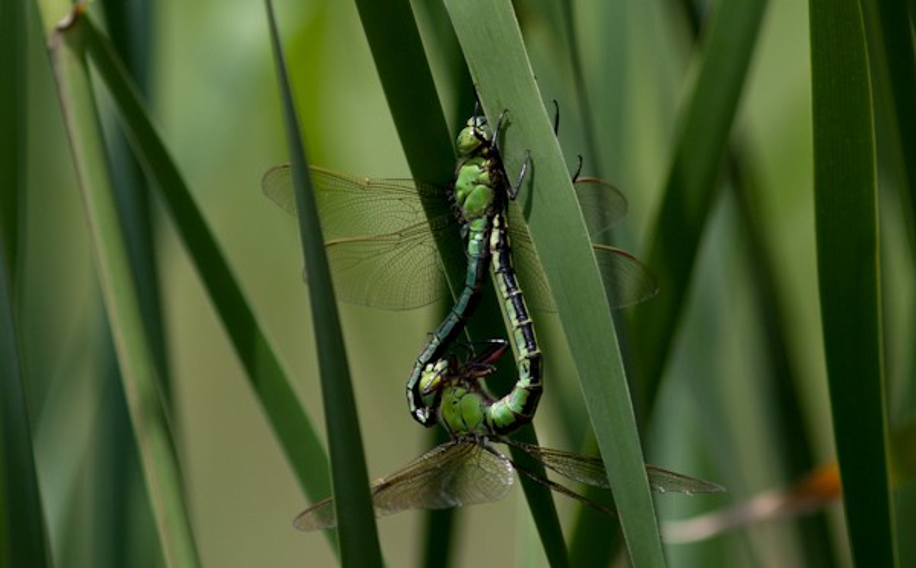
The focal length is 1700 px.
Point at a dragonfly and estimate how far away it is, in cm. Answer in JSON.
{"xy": [480, 454], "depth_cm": 39.0}
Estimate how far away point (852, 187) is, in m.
0.31
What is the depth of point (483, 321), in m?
0.33
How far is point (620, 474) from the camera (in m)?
0.28
